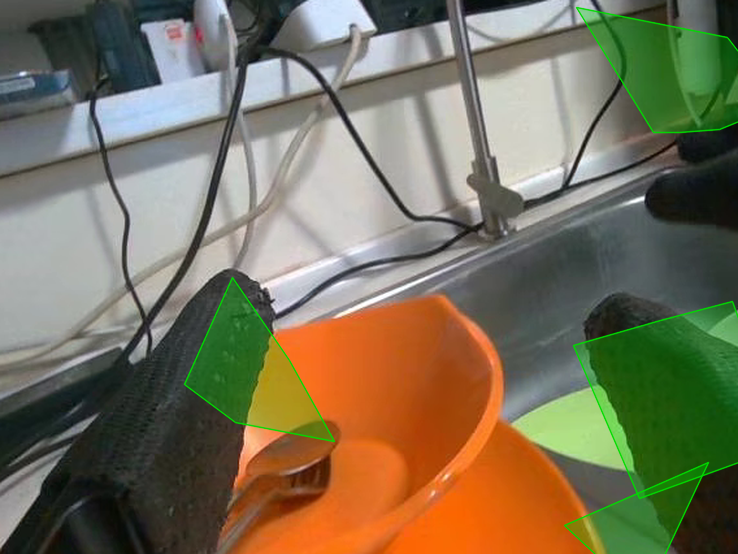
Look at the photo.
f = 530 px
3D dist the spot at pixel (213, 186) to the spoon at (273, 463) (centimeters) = 25.1
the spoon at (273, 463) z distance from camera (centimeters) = 24.5
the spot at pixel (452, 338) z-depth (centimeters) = 25.2
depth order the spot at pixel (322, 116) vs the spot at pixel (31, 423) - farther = spot at pixel (322, 116)
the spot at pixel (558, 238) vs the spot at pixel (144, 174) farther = spot at pixel (558, 238)
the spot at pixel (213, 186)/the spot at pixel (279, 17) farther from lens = spot at pixel (279, 17)
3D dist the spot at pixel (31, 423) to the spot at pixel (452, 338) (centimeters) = 35.4
